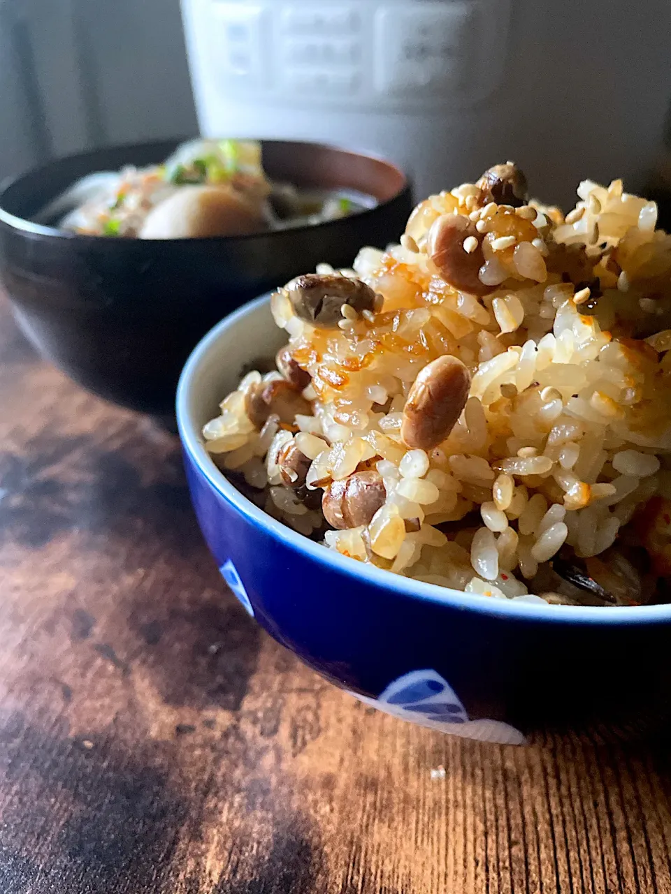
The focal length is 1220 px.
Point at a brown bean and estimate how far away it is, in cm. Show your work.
Location: (435, 402)
Edge pixels: (414, 447), (456, 357)
Size in pixels = √((456 − 414)² + (447 − 357)²) = 99 px
Physical size ≈ 1.5 cm
Depth = focal length × physical size ÷ size in pixels = 1220 × 1.5 ÷ 99 = 18.5 cm
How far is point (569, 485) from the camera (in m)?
0.19
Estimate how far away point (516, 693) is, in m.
0.18
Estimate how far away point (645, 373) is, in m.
0.19
